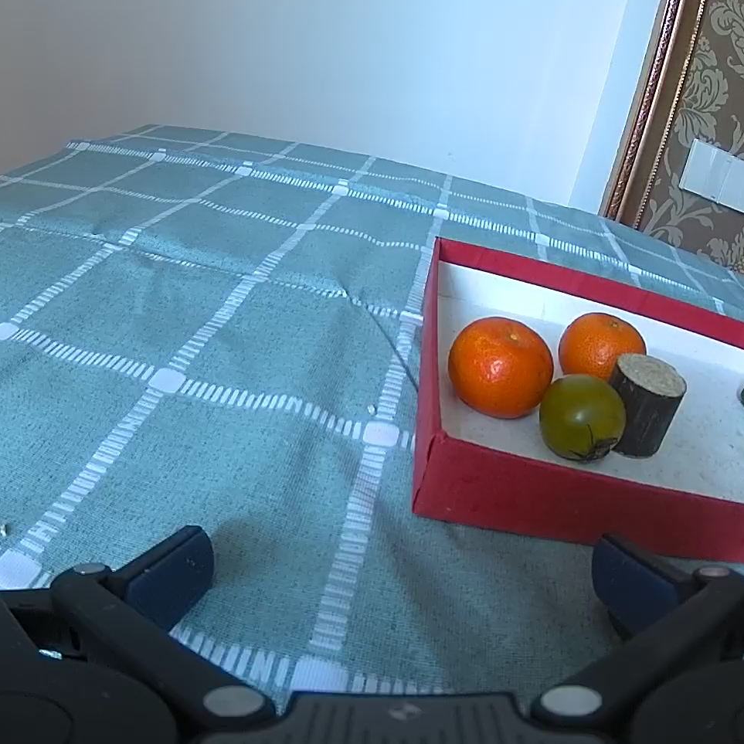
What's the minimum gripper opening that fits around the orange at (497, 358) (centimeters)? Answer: 4.2cm
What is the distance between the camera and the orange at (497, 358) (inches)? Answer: 8.9in
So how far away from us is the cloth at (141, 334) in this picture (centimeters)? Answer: 23.9cm
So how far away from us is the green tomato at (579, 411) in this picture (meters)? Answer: 0.212m
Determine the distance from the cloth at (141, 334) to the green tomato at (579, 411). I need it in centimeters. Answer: 18.9cm
